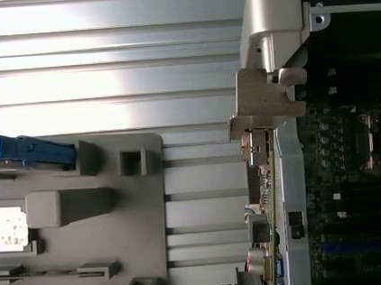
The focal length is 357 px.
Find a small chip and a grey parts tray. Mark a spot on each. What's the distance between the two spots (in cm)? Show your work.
Small chip: pixel (7, 224), depth ≈ 39.7 cm
Grey parts tray: pixel (129, 232), depth ≈ 41.6 cm
Gap in the image plane ≈ 13.3 cm
Depth gap = 41.6 - 39.7 = 1.9 cm
Distance = sqrt(gap in the image plane^2 + depth gap^2) = sqrt(13.3^2 + 1.9^2) = 13.4 cm
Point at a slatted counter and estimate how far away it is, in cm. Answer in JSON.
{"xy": [94, 71], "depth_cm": 41.3}
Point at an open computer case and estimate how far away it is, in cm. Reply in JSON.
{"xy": [292, 196], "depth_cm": 25.3}
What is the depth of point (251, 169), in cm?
40.2
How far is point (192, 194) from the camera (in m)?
0.418
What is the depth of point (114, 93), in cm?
41.4
